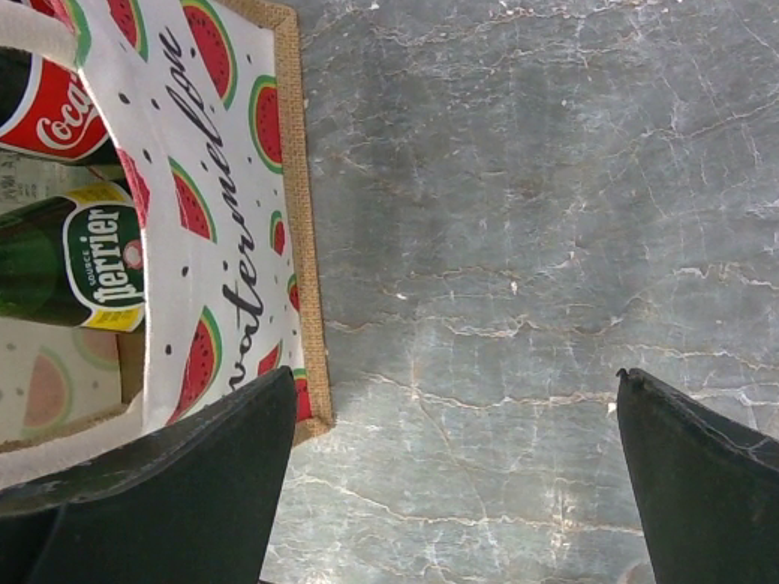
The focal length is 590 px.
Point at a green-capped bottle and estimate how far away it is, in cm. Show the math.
Location: (63, 256)
Endpoints: (62, 195), (62, 324)
Span in pixels = 324 - 195 = 129 px
Real span ~ 4.3 cm
Depth = focal length * real span / span in pixels = 590 * 4.3 / 129 = 19.7 cm
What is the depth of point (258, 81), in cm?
28.1
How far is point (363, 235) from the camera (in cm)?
30.7
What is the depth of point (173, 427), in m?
0.105
